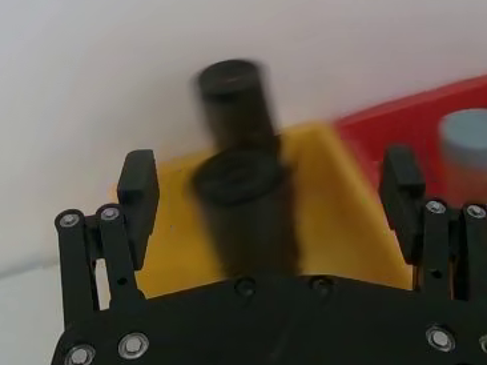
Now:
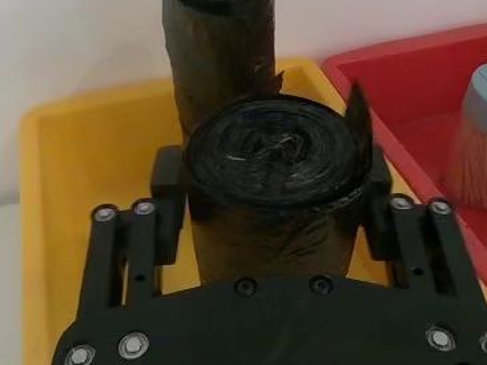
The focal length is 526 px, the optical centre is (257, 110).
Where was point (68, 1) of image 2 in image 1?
[146, 101]
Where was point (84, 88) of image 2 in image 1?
[161, 159]
